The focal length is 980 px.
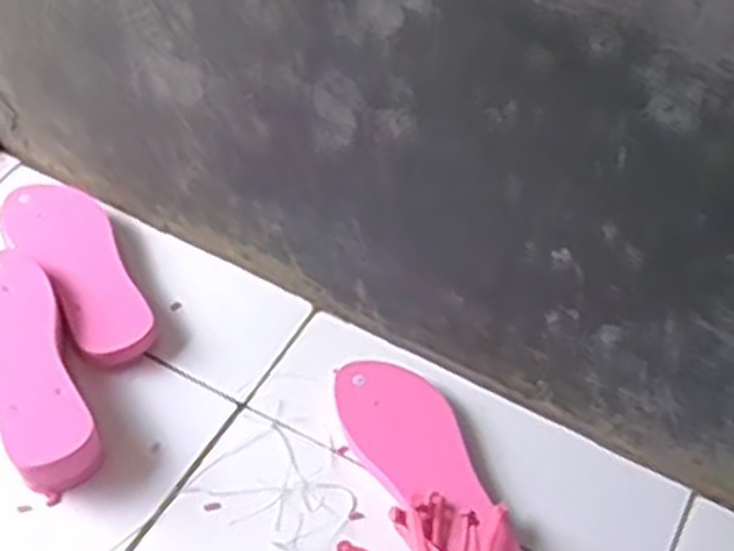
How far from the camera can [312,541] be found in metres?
0.821

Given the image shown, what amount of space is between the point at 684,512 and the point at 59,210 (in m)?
0.672

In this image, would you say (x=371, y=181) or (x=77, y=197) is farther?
(x=77, y=197)

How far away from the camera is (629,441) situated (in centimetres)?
87.8

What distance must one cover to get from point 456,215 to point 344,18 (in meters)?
0.184

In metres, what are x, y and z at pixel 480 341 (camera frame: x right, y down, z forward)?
(0.104, 0.060, 0.887)

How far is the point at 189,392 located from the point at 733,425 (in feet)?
1.580

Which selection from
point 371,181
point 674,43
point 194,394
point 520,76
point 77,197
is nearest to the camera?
point 674,43

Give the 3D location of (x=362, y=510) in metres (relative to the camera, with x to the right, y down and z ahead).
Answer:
(-0.004, 0.203, 0.844)

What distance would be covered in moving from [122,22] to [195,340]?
30.6 centimetres

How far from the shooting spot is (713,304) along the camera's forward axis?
72.7cm

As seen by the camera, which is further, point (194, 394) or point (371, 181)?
point (194, 394)

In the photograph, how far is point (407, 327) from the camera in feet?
3.052

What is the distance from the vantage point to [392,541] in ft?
2.717

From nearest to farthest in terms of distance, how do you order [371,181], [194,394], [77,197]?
1. [371,181]
2. [194,394]
3. [77,197]

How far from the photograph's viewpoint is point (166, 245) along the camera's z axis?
40.05 inches

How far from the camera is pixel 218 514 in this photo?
0.837m

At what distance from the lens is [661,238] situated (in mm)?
714

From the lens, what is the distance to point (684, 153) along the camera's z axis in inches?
25.88

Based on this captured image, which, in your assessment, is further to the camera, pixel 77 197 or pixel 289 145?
pixel 77 197

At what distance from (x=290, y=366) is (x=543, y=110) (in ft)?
1.223

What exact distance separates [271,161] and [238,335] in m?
0.184

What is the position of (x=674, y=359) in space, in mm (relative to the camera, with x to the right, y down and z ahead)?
(248, 68, 786)
